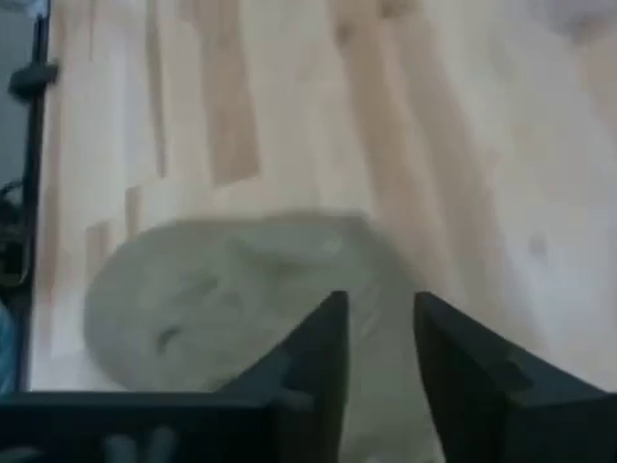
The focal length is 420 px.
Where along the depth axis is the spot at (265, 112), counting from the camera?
15.0 in or so.
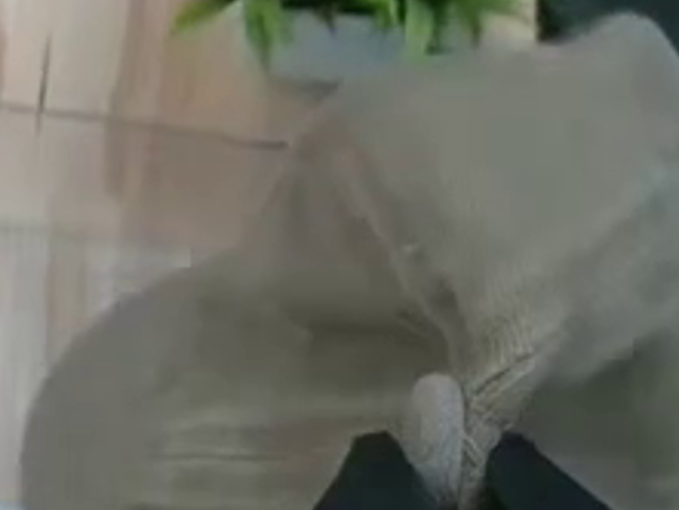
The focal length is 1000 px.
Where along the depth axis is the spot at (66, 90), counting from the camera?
13.5 in or so.
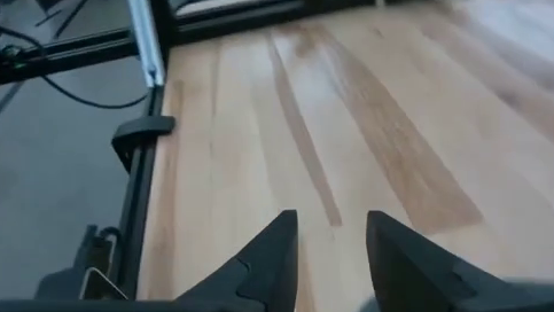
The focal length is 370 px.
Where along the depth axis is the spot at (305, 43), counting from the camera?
19.1 in or so.
